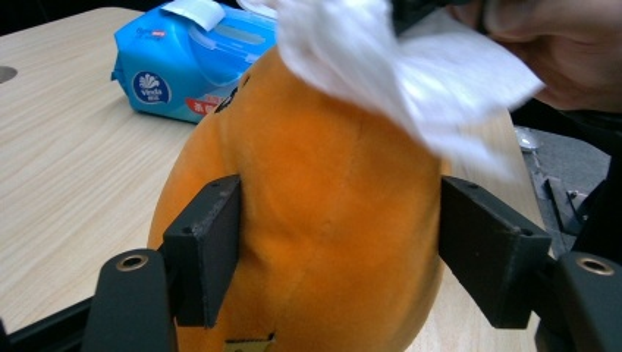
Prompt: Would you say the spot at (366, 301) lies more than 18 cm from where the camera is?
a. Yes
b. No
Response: b. No

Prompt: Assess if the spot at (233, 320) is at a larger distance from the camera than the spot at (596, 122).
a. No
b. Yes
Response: a. No

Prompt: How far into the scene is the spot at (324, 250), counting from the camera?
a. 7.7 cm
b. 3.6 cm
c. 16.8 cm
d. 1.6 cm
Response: a. 7.7 cm

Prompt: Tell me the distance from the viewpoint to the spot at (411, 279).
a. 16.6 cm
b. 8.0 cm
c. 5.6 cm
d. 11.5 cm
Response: b. 8.0 cm

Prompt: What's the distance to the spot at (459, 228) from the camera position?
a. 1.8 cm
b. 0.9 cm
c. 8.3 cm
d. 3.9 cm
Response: c. 8.3 cm

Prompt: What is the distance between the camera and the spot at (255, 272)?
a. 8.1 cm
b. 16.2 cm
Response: a. 8.1 cm

